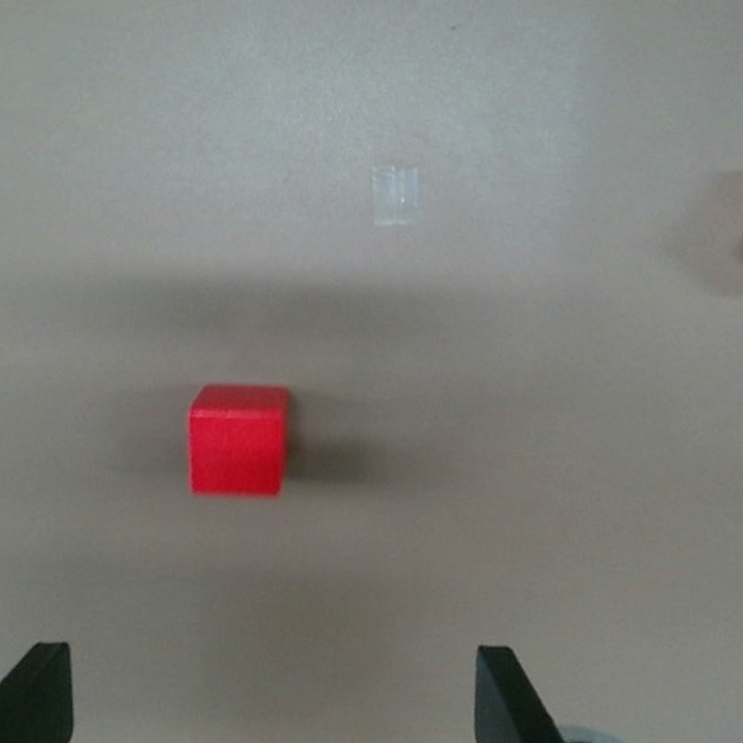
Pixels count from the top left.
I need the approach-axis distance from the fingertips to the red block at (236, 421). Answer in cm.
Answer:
I'd say 19.8 cm.
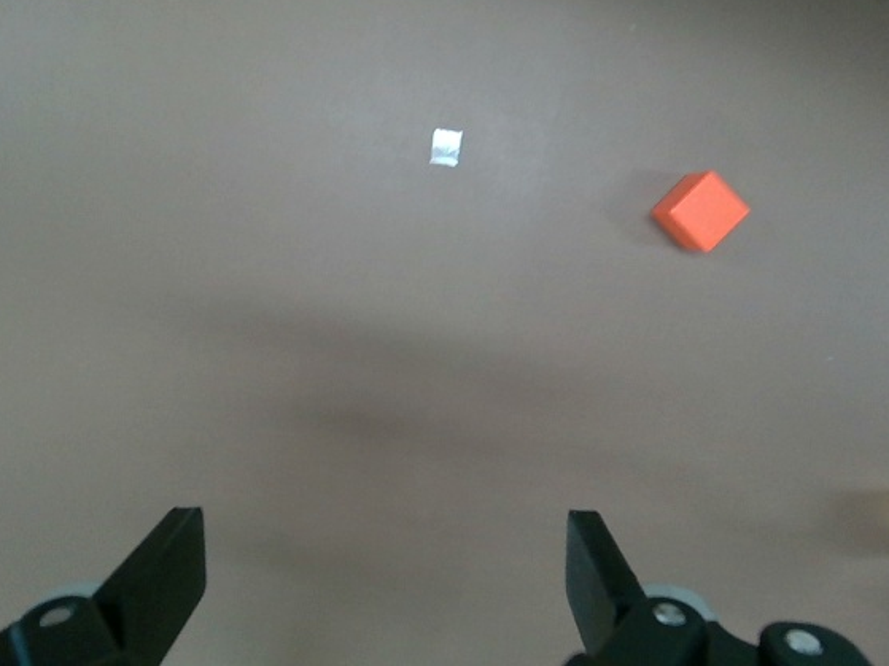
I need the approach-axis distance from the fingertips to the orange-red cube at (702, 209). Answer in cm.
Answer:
I'd say 36.0 cm.
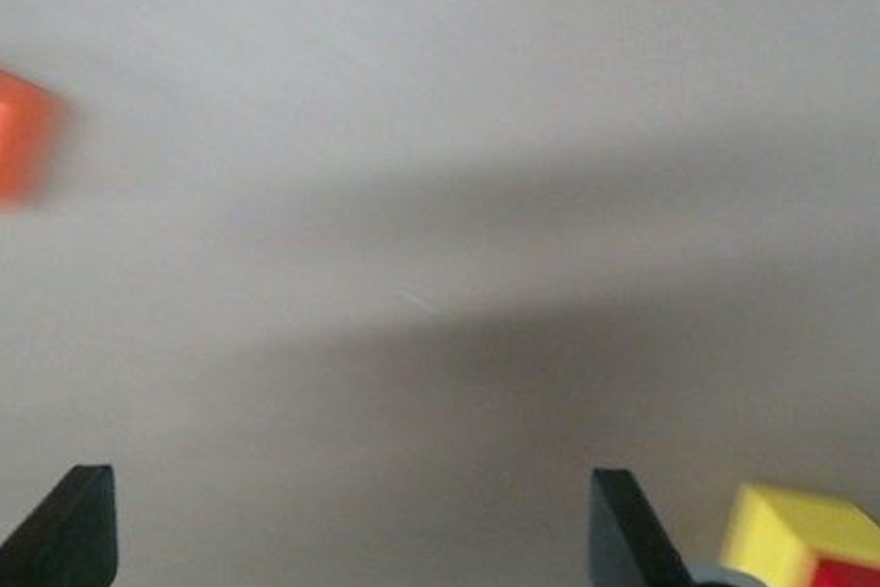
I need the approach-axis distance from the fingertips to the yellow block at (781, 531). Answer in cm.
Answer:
I'd say 14.2 cm.
